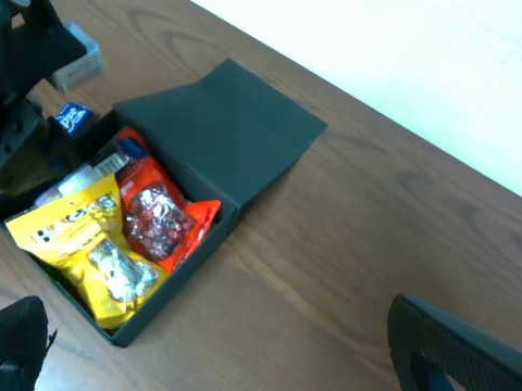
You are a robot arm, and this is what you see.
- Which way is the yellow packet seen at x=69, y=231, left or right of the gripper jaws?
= left
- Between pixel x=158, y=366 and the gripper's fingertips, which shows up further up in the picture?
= the gripper's fingertips
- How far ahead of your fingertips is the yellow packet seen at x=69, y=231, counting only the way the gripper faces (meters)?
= 0.223
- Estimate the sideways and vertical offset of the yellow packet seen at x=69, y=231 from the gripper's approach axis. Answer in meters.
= 0.140 left and 0.104 down
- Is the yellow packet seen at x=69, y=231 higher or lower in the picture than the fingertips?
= higher
